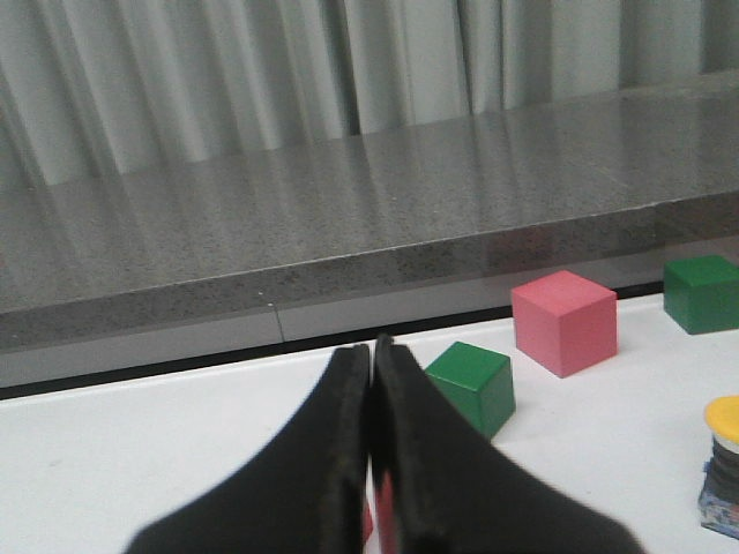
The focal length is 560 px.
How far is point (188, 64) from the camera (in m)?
1.115
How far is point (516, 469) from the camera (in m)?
0.072
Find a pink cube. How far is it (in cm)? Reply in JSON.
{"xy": [562, 311], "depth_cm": 45.7}
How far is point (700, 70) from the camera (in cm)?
116.5
